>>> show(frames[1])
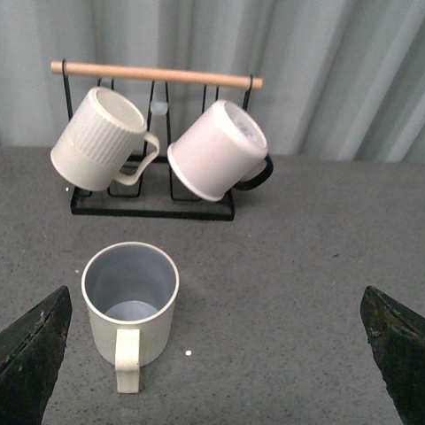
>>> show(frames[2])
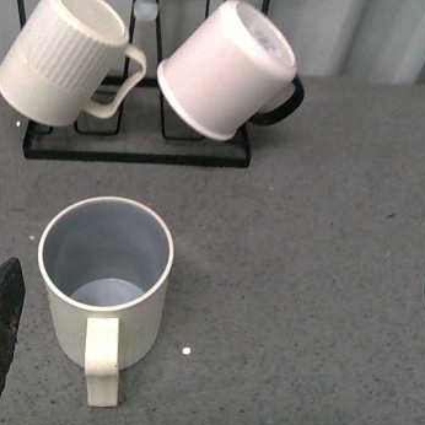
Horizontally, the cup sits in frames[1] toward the left.
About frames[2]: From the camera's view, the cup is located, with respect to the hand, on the left.
